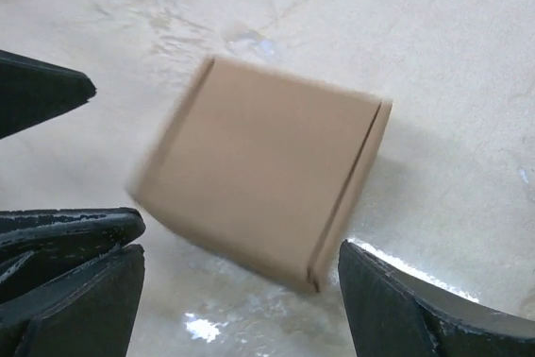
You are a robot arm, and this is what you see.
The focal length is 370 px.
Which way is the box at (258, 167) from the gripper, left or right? right
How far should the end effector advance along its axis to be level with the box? 60 mm
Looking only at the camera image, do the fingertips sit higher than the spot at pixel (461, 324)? yes
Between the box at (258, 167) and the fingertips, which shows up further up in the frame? the box at (258, 167)
